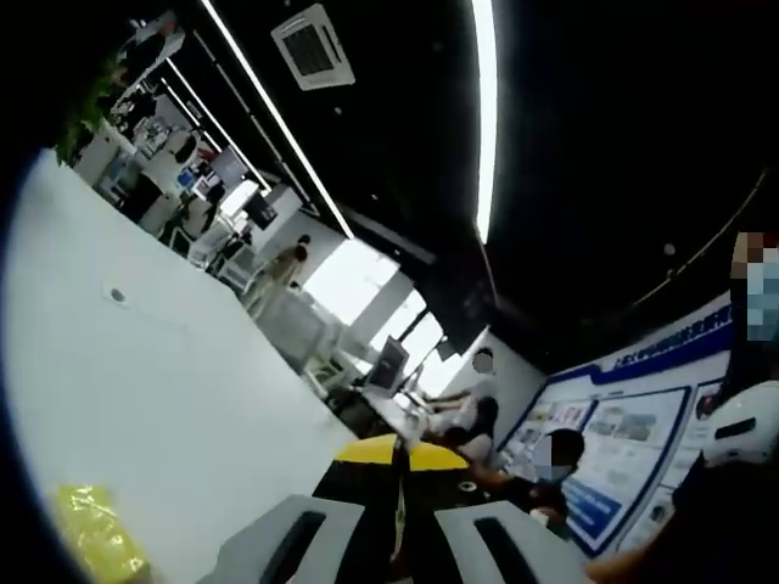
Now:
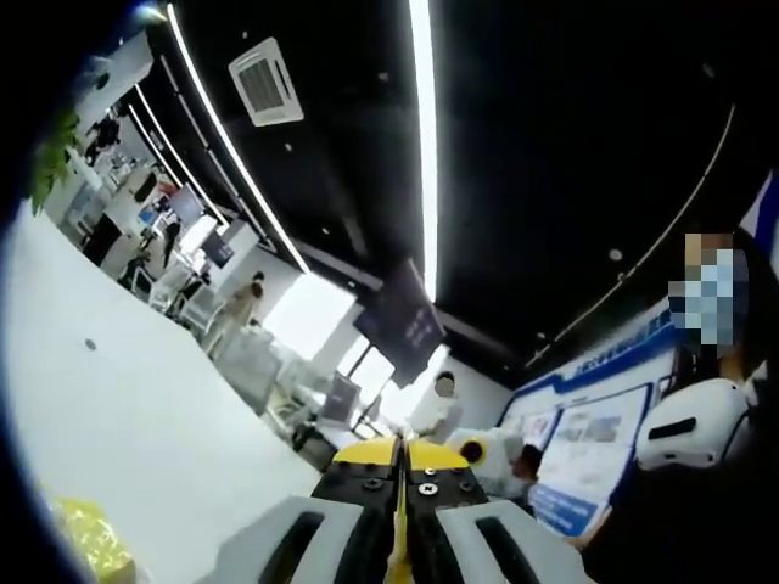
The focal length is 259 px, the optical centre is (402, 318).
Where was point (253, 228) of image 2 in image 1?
[297, 192]
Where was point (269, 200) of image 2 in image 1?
[314, 164]
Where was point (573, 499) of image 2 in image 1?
[599, 495]
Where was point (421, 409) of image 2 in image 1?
[457, 383]
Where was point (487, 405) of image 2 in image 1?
[522, 387]
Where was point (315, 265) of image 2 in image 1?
[360, 232]
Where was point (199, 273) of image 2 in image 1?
[240, 234]
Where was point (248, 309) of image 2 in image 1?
[290, 272]
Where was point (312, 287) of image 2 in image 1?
[354, 253]
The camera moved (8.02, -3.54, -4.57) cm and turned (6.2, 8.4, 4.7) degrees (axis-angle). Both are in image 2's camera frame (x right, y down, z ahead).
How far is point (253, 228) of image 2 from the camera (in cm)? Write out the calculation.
In image 1: (297, 192)
Lens distortion: too large to triangulate
Estimated depth: about 539.4 cm
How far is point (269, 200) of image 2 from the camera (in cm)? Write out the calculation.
In image 1: (314, 164)
Lens distortion: too large to triangulate
Estimated depth: about 369.9 cm
